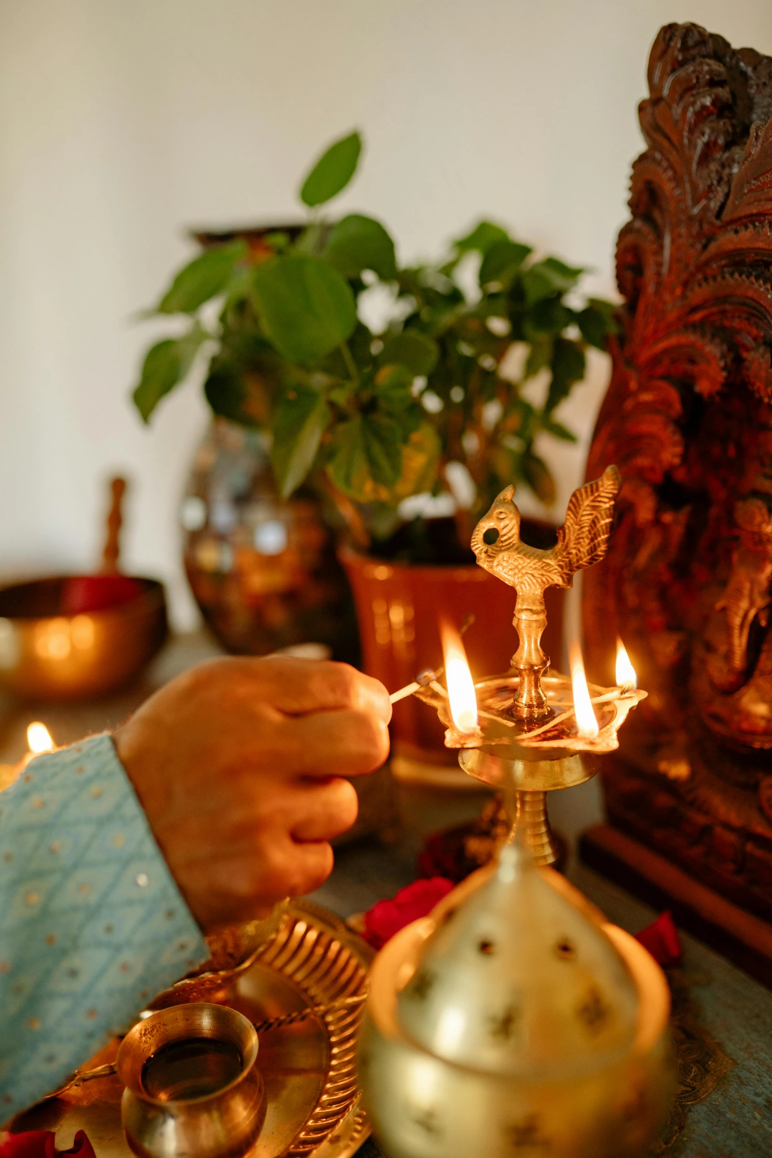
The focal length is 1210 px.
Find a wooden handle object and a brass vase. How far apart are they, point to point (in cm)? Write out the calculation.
Wooden handle object: pixel (114, 528), depth ≈ 92.6 cm
Brass vase: pixel (260, 553), depth ≈ 79.1 cm
Gap across the image ≈ 12.8 cm
Depth gap = 92.6 - 79.1 = 13.5 cm
Straight-line distance = √(gap across the image² + depth gap²) = √(12.8² + 13.5²) = 18.6 cm
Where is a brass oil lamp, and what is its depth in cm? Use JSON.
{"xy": [535, 699], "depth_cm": 47.3}
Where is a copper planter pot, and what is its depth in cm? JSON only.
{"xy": [416, 633], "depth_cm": 68.0}
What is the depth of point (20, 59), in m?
1.202
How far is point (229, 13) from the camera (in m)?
0.924
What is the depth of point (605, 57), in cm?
66.5
